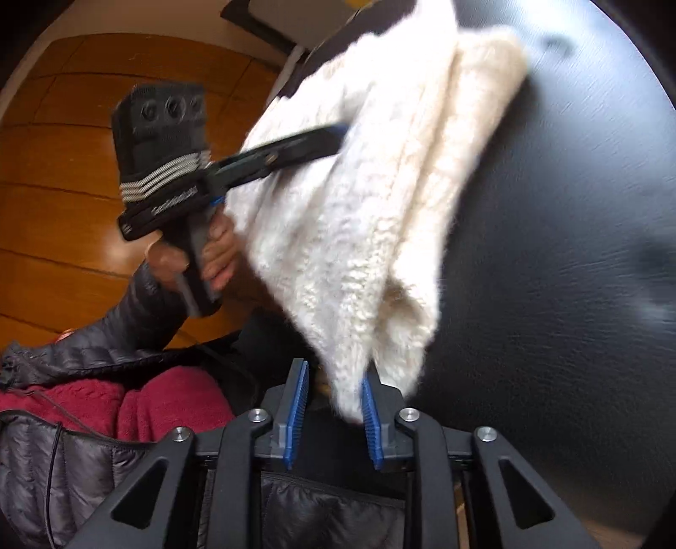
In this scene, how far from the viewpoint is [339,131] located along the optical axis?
13.0 centimetres

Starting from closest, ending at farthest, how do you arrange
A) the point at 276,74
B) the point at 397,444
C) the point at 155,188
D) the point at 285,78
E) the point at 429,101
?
the point at 397,444, the point at 429,101, the point at 155,188, the point at 285,78, the point at 276,74

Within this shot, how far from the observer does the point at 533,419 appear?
2.87 inches

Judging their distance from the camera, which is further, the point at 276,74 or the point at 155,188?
the point at 276,74

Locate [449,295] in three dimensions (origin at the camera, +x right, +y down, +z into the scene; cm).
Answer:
(5.5, 0.0, 11.5)

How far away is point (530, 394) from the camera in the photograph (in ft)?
0.25

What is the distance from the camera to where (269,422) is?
0.247 feet

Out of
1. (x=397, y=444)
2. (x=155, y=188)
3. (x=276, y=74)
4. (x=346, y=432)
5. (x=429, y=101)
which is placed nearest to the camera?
(x=397, y=444)

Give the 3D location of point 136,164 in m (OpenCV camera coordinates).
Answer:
(-0.133, -0.088, 0.123)

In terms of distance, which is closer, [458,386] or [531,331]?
[531,331]

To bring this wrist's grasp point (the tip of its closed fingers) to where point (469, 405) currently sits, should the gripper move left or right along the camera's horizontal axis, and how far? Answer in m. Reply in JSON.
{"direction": "right", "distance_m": 0.061}

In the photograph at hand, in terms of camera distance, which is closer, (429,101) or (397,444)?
(397,444)

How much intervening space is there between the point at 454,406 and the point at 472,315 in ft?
0.14

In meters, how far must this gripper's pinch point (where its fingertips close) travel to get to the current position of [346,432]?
0.08

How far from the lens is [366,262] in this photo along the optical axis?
0.335 ft

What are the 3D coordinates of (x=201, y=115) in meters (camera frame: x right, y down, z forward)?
(-0.103, -0.141, 0.150)

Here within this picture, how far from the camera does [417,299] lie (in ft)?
0.33

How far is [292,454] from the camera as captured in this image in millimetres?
68

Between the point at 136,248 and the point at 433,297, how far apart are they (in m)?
1.48

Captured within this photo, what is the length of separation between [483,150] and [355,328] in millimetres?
111

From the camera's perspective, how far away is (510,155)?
0.09m

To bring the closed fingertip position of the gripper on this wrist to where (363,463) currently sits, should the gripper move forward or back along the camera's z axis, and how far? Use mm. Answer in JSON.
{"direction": "forward", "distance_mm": 27}

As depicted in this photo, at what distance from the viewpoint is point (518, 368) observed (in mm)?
84

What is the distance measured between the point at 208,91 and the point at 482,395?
177.4 cm

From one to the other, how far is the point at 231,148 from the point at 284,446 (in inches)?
62.70

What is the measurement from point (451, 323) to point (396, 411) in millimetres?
56

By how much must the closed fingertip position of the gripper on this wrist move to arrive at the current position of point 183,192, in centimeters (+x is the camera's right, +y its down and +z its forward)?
(-10.2, -10.6, 1.7)
